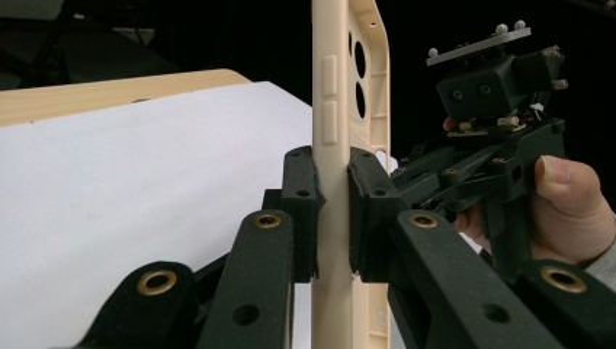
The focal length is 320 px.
Q1. what depth is the case seen at x=334, y=109 at
(Unit: centimeters)
A1. 10.9 centimetres

Q2. what depth is point x=542, y=131 at
(Unit: centimeters)
A2. 18.3 centimetres

Q3. what depth is point x=285, y=236 at
(Unit: centimeters)
A3. 7.0 centimetres

Q4. what depth is point x=66, y=233 at
(Unit: centimeters)
A4. 23.7 centimetres

Q5. what depth is point x=456, y=189 at
(Unit: centimeters)
A5. 15.8 centimetres

Q6. what depth is point x=237, y=259 at
(Unit: centimeters)
A6. 6.3 centimetres

Q7. Distance of point x=79, y=21 from the lens? (Unit: centimeters)
A7. 101.3 centimetres

Q8. Measure how far point x=66, y=233 and point x=456, y=189 are from each other. (Unit: centimeters)
A8. 27.3 centimetres

